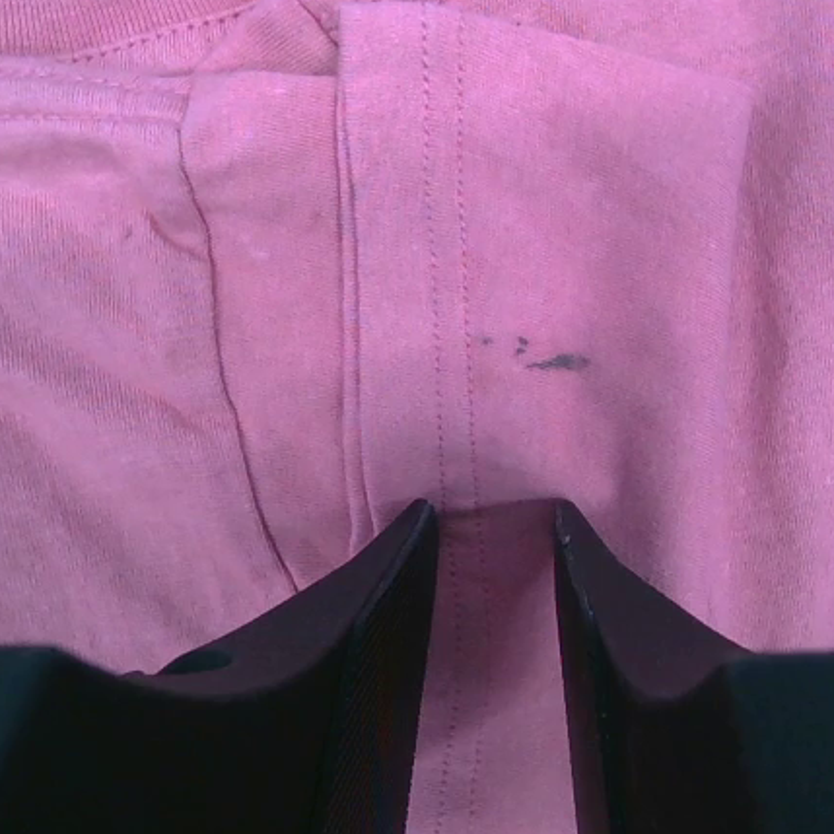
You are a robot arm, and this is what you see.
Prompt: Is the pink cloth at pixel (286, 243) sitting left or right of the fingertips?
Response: Pretty sure it's left.

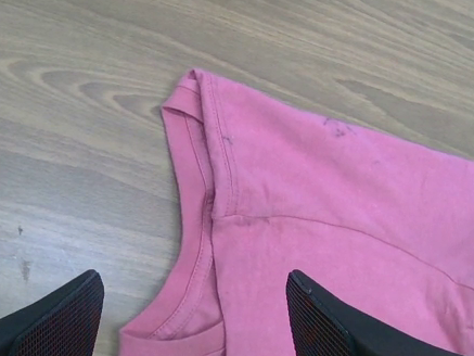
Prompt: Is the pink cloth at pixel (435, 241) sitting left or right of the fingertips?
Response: Pretty sure it's right.

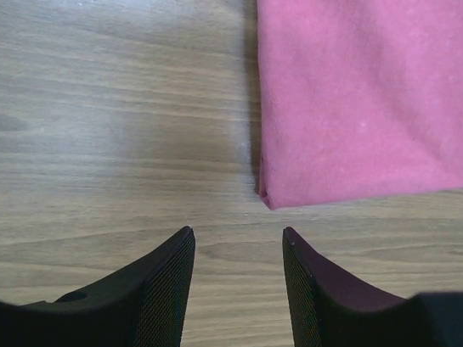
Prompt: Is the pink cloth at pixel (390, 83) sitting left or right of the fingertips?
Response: Pretty sure it's right.

